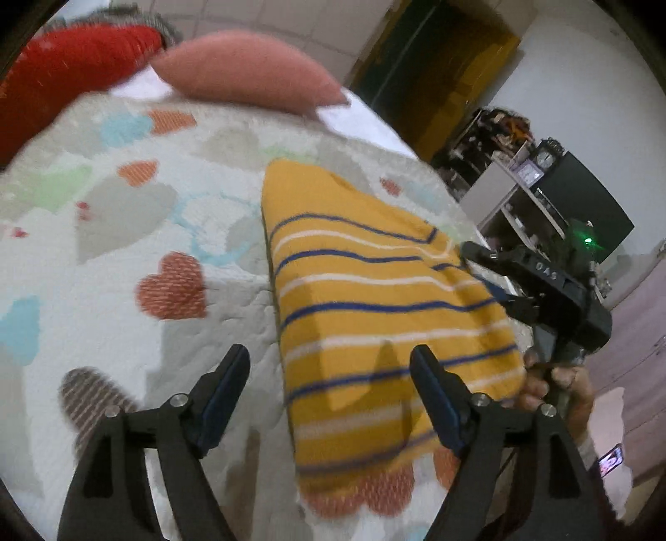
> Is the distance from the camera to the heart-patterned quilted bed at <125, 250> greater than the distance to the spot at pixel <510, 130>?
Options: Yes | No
No
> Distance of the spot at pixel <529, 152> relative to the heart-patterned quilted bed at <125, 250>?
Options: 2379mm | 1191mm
2379mm
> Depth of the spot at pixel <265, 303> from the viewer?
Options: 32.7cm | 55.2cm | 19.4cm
19.4cm
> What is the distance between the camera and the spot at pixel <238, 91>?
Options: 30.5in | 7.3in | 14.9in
14.9in
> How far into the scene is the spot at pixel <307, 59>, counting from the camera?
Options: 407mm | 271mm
407mm
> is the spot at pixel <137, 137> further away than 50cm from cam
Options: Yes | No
No
